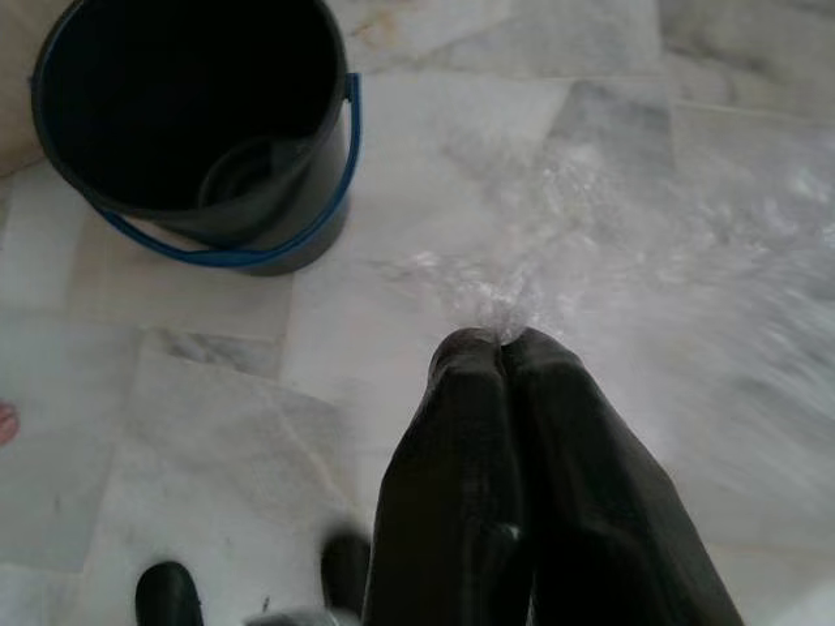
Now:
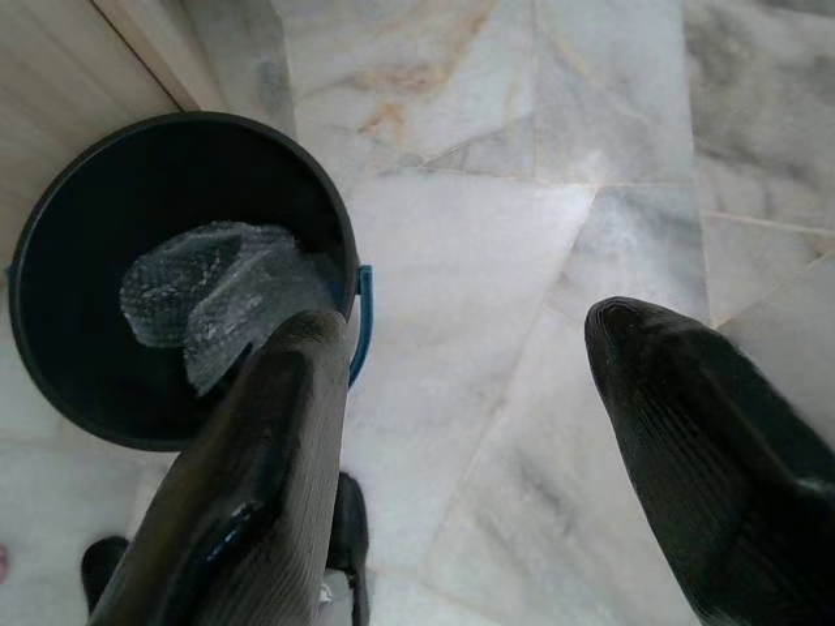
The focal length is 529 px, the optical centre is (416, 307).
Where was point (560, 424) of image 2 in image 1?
[542, 289]
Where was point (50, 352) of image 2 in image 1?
[70, 155]
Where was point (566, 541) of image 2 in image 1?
hidden
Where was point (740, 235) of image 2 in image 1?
[705, 122]
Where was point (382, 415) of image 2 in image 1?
[375, 284]
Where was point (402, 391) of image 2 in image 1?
[393, 262]
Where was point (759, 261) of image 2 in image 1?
[724, 145]
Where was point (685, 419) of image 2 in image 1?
on the gripper
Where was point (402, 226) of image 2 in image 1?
[392, 115]
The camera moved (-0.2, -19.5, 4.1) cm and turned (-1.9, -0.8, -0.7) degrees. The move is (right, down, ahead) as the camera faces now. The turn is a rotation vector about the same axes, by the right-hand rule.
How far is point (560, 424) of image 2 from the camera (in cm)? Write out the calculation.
In image 1: (542, 289)
Lens distortion: small
With the camera's turn undone = (542, 289) rotated by (1.9, 0.8, 0.7) degrees = (550, 273)
Shift in y = 273 − 424 = -151 px
Pixels from centre = 273 − 307 = -34 px
Depth = (focal length × move down − pixels from centre × move ahead) ÷ shift = (529 × (-19.5) − (-34) × 4.1) ÷ (-151) = (-10315.5 − (-139.4)) ÷ (-151) = -10176.1 ÷ (-151) = 67.4 cm
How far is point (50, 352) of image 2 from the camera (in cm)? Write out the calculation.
In image 1: (70, 155)
Lens distortion: small
With the camera's turn undone = (70, 155) rotated by (1.9, 0.8, 0.7) degrees = (79, 133)
Shift in y = 133 − 352 = -219 px
Pixels from centre = 133 − 307 = -174 px
Depth = (focal length × move down − pixels from centre × move ahead) ÷ shift = (529 × (-19.5) − (-174) × 4.1) ÷ (-219) = (-10315.5 − (-713.4)) ÷ (-219) = -9602.1 ÷ (-219) = 43.8 cm
